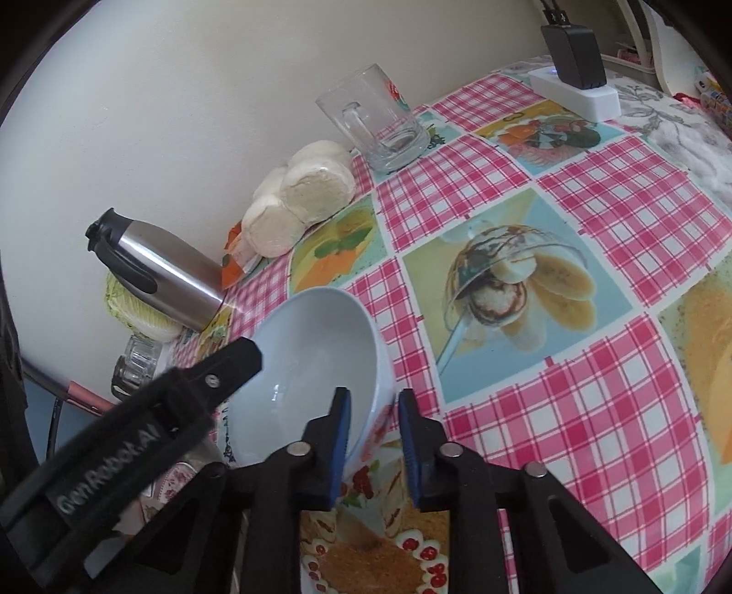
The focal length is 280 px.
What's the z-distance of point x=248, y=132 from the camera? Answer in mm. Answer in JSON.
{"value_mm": 365}
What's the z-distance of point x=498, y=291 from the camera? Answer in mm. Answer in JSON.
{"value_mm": 147}
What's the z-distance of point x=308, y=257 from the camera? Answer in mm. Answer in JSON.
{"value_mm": 286}
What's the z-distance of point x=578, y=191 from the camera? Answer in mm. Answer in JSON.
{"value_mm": 136}
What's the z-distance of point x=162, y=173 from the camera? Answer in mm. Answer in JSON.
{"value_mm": 369}
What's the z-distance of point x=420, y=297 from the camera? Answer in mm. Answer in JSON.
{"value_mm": 180}
